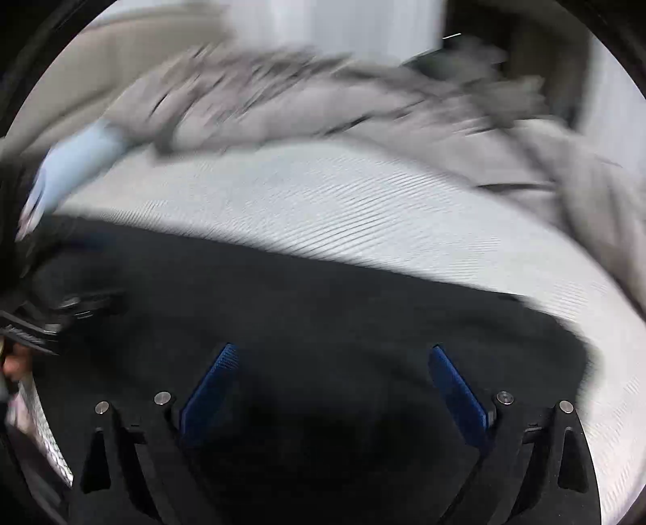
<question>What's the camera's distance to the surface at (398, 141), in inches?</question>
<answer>around 19.2 in</answer>
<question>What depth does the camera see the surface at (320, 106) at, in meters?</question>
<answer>around 0.514 m</answer>
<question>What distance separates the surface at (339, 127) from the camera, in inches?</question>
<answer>around 21.3 in</answer>
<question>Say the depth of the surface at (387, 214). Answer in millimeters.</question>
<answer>around 352 mm</answer>
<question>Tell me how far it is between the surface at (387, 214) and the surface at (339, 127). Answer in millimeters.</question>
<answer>around 340 mm</answer>
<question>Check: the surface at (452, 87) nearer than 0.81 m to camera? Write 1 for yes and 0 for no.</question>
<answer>1</answer>
